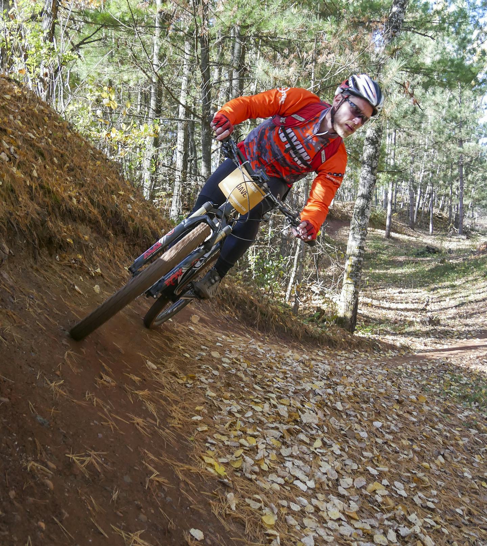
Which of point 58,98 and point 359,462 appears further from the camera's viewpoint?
point 58,98

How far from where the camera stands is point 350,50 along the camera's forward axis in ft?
28.0

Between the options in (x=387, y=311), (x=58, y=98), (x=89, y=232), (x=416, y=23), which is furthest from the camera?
(x=387, y=311)

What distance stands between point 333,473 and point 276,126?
2.90 metres

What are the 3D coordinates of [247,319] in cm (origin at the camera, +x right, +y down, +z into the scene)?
(7, 77, 706)

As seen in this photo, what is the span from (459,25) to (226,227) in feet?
33.6

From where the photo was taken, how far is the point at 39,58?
21.2 ft

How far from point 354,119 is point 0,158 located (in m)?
3.05

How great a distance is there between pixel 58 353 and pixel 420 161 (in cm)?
4768

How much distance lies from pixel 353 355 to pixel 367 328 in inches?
167

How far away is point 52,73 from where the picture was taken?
6.62 m

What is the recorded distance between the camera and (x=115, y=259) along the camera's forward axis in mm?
5070

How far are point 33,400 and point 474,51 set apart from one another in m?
15.7

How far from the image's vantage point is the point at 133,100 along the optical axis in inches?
651

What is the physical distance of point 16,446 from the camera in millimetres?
2100

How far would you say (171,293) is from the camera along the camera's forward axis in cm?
375

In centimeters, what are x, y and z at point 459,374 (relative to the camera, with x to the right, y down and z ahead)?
(375, 177, 745)

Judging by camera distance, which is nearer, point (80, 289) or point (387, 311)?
point (80, 289)

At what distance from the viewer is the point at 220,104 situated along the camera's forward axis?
33.9ft

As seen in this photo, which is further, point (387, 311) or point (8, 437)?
point (387, 311)

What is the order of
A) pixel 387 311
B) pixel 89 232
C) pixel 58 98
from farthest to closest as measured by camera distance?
pixel 387 311, pixel 58 98, pixel 89 232

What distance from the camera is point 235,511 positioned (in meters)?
2.54

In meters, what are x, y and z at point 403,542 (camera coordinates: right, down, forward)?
(1.08, 1.82, 2.90)
